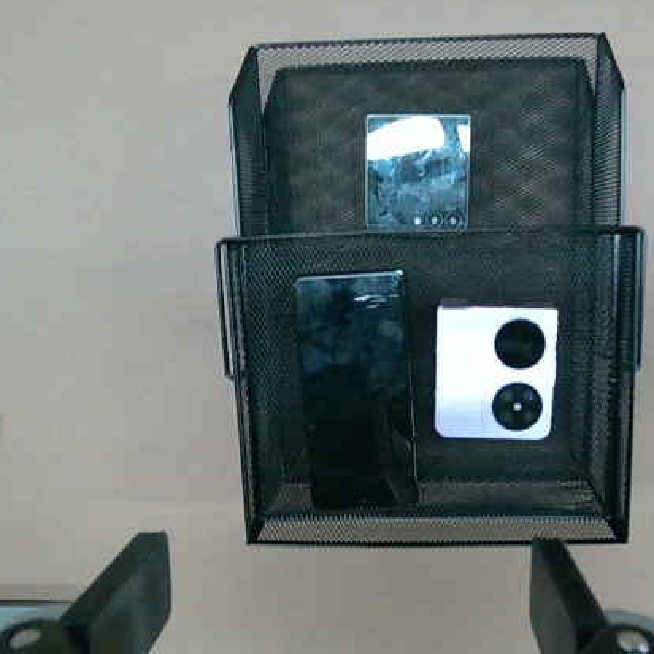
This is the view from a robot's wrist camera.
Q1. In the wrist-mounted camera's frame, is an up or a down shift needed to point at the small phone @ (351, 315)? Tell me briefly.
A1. Should be up.

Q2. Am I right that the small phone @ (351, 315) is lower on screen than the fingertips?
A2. No.

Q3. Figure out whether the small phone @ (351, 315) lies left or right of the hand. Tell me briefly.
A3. Should be left.

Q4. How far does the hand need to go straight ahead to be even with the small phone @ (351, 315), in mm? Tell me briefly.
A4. 234 millimetres from the fingertips.

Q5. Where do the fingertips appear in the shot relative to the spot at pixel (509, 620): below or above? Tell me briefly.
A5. The fingertips appear above the spot at pixel (509, 620) in the shot.

